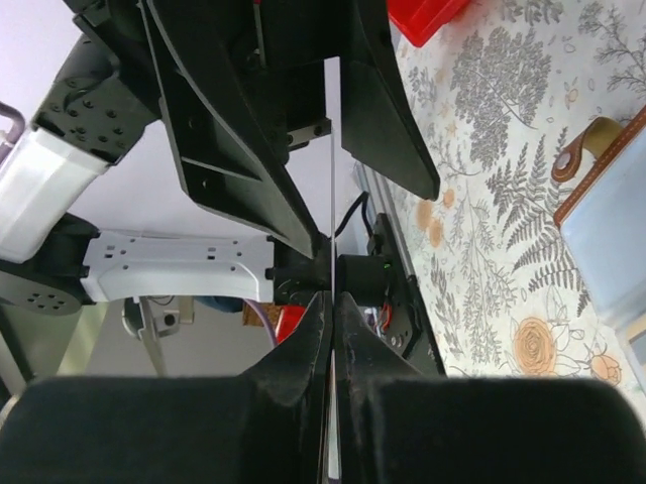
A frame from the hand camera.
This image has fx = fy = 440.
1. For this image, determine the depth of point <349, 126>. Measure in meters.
0.234 m.
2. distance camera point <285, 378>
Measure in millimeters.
75 mm.
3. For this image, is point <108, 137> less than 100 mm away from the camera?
No.
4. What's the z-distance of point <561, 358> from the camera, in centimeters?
25.0 cm.
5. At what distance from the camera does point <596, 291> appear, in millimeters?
214 mm.
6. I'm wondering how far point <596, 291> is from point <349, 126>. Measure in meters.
0.152 m.
